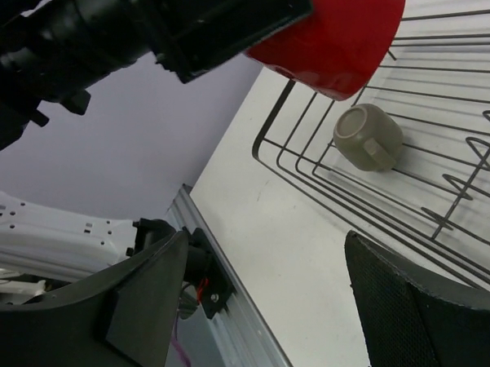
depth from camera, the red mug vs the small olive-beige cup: closer
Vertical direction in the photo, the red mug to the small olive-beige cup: down.
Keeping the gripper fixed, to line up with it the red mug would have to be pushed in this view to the left.
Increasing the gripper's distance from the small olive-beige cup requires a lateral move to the left.
